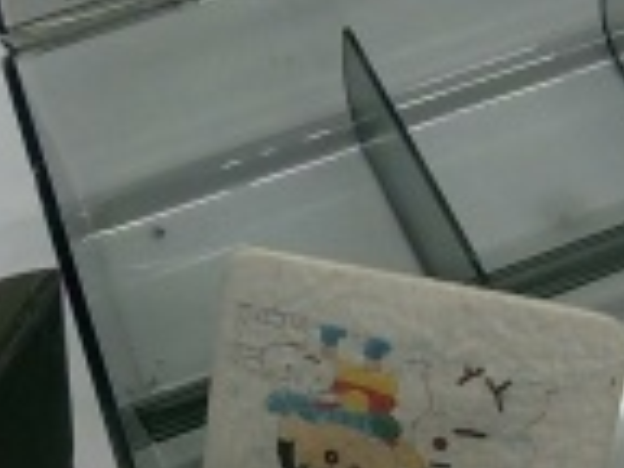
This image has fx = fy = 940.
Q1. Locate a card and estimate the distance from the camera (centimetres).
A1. column 400, row 452, 14.2 cm

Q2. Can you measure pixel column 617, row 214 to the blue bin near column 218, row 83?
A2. not in the image

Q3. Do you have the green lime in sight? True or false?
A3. false

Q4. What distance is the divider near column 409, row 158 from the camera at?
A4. 17.4 cm

